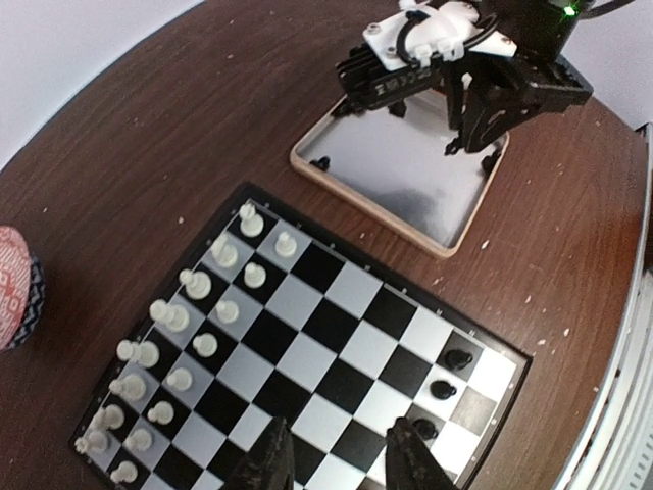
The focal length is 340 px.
> What's the z-distance of the spot at pixel (148, 440) from the camera? Round it.
20 centimeters
> What is the distance between the spot at pixel (148, 440) and the spot at pixel (157, 36), measured point to point? Round it.
50 centimeters
> Distance of the spot at pixel (284, 247) relative to the spot at pixel (555, 396)? Round it.
27 centimeters
